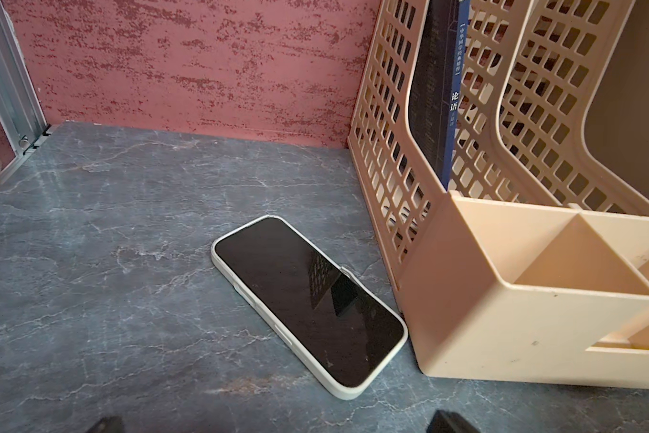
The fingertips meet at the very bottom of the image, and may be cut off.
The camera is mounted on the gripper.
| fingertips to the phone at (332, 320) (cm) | 14 |
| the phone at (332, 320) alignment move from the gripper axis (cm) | right: 4, down: 6 |
